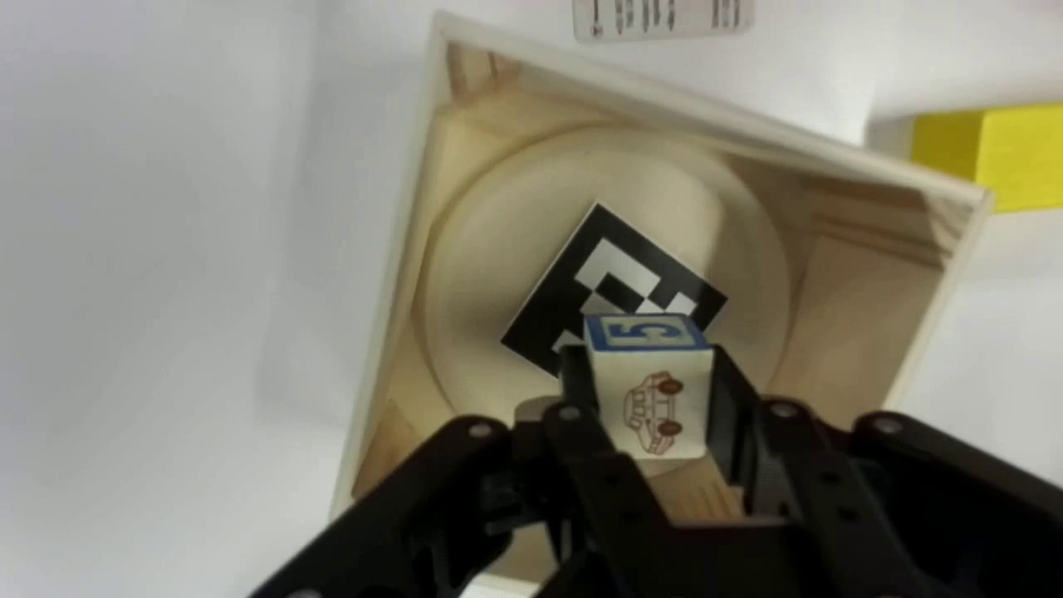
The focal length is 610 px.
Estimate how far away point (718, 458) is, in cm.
14.8
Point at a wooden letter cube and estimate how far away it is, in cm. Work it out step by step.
Position in the image: (652, 406)
Edges: (648, 314), (648, 459)
Apparent size = 459 - 314 = 145 px
True size ≈ 3.8 cm
Distance from the camera = focal length * true size / apparent size = 610 * 3.8 / 145 = 16.0 cm
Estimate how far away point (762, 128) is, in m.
0.137
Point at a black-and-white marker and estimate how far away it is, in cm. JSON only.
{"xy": [574, 286], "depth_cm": 18.8}
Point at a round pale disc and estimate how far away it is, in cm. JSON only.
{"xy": [498, 224], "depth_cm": 18.3}
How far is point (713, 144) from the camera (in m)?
0.173
